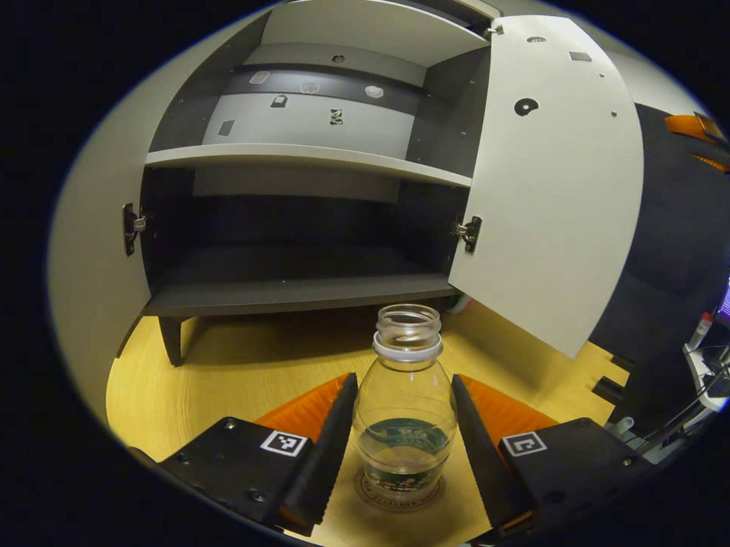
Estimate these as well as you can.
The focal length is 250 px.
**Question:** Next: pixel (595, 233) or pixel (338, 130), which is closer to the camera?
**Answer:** pixel (595, 233)

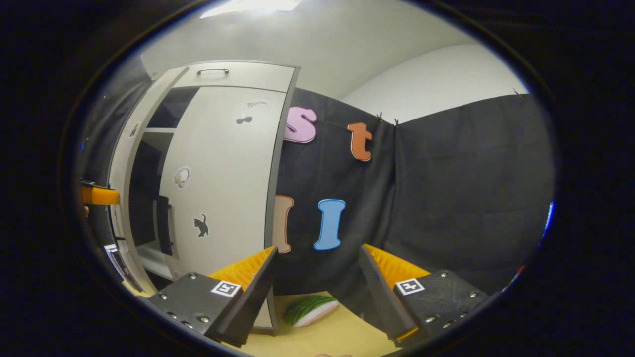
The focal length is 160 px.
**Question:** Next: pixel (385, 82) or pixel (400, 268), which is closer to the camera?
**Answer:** pixel (400, 268)

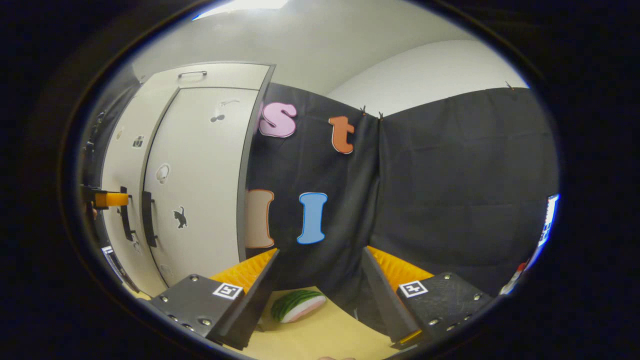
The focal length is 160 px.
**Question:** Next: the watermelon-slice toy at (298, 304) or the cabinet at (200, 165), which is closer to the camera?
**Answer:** the cabinet

